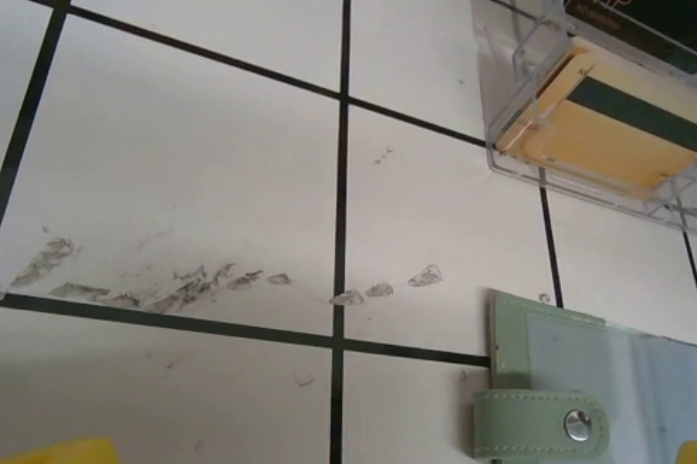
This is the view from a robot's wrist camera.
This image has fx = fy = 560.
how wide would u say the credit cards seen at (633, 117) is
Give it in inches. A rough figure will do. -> approximately 2in
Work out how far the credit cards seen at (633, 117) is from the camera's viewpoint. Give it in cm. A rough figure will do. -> approximately 24cm
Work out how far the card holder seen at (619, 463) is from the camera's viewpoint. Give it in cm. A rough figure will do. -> approximately 21cm
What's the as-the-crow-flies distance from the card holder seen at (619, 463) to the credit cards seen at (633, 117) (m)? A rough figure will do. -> approximately 0.14m
